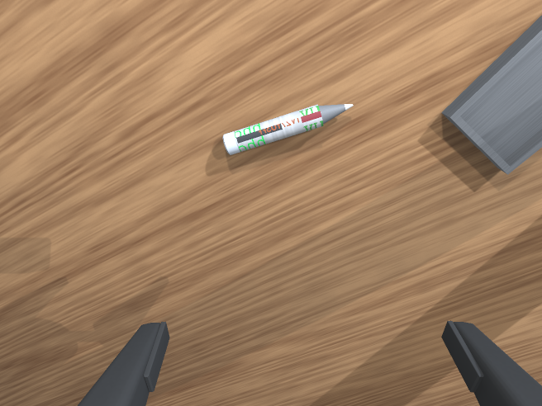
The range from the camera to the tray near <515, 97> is twenty-five centimetres.
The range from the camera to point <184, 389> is forty-one centimetres.
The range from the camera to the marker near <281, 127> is twenty-four centimetres.
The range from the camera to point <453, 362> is forty-one centimetres.
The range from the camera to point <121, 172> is twenty-six centimetres.
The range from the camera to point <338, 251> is thirty-one centimetres.
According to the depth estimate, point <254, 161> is twenty-six centimetres from the camera.
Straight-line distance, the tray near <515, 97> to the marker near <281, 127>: seventeen centimetres.
